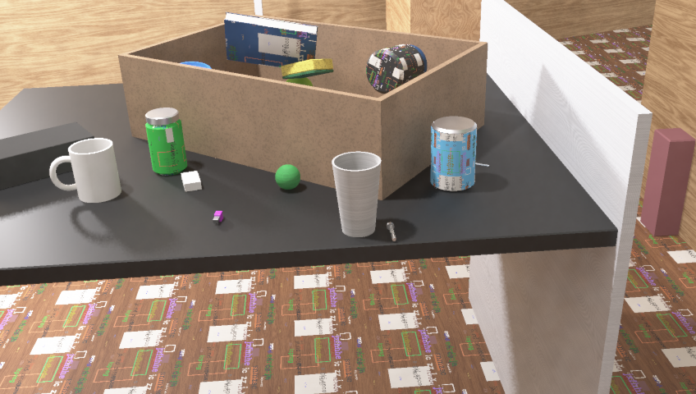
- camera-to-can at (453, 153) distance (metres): 1.2
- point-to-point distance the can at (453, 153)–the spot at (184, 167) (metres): 0.5
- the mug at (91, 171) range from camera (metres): 1.2
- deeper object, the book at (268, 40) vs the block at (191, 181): book
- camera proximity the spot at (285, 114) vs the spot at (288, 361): spot at (285, 114)
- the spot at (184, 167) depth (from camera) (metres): 1.3
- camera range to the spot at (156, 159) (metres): 1.3
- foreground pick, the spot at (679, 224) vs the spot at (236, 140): spot at (236, 140)
